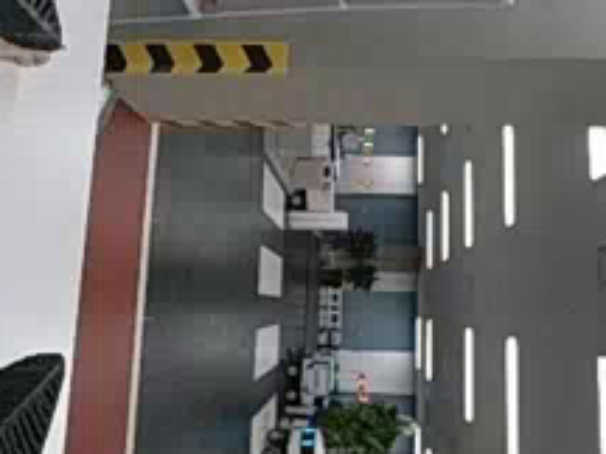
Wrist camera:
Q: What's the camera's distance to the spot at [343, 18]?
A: 2.25 m
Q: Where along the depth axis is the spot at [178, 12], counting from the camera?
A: 2.28 m
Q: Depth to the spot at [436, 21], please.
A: 2.22 m
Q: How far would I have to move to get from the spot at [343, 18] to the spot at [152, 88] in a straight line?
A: 0.87 m
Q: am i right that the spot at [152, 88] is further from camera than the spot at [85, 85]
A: yes
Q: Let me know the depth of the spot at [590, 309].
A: 4.26 m
